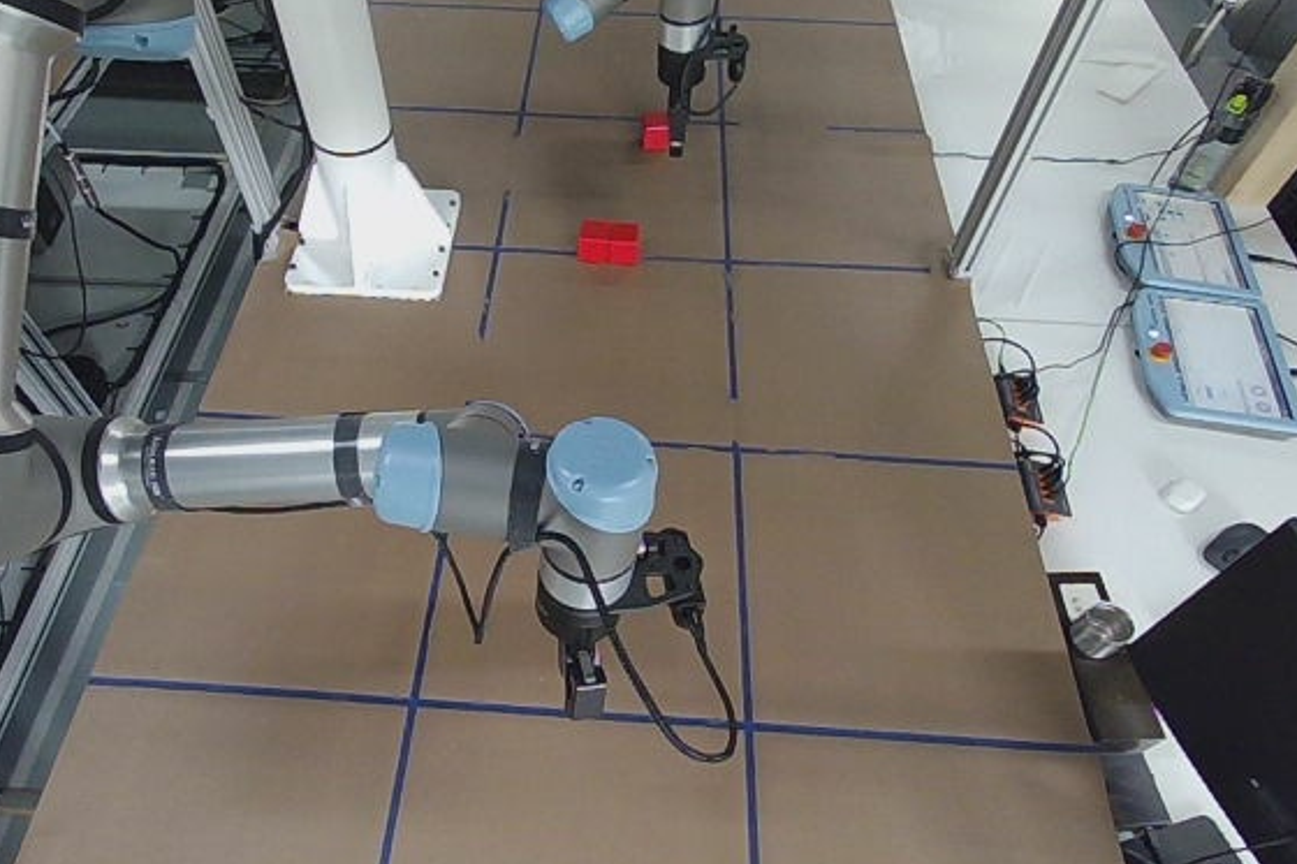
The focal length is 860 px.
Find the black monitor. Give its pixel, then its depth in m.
(1235, 665), 0.855 m
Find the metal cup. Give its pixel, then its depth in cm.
(1098, 631), 108.7 cm
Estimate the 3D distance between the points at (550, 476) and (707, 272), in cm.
96.5
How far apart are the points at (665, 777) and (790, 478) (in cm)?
46.0
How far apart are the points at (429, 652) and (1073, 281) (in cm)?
135.7
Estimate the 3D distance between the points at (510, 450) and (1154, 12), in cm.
246.2
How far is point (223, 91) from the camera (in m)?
1.244
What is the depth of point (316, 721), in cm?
100.9
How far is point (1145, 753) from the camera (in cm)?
106.3
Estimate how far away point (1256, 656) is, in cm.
82.4
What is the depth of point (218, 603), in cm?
109.8
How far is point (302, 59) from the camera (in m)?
1.165
